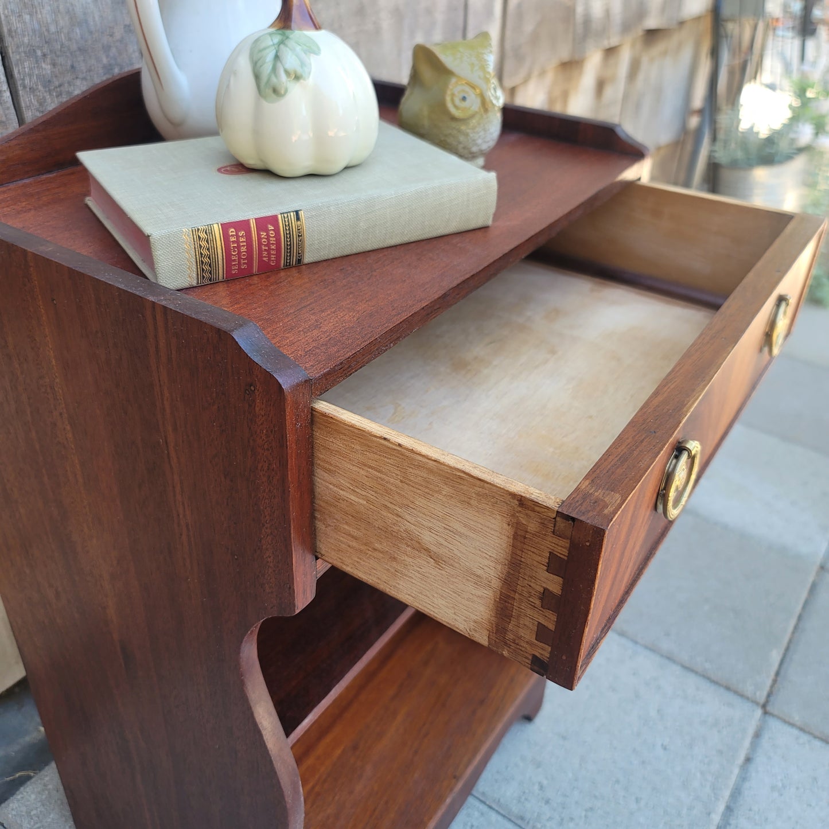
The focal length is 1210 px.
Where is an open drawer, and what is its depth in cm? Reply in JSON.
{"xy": [558, 420], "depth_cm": 74.0}
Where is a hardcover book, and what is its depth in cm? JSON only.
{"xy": [277, 212], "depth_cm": 67.2}
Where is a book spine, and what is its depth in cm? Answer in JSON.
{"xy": [322, 232], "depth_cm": 69.5}
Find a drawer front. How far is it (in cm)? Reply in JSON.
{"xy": [652, 442], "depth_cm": 60.4}
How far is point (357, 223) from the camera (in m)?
0.706
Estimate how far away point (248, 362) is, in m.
0.580
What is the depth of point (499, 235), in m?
0.753
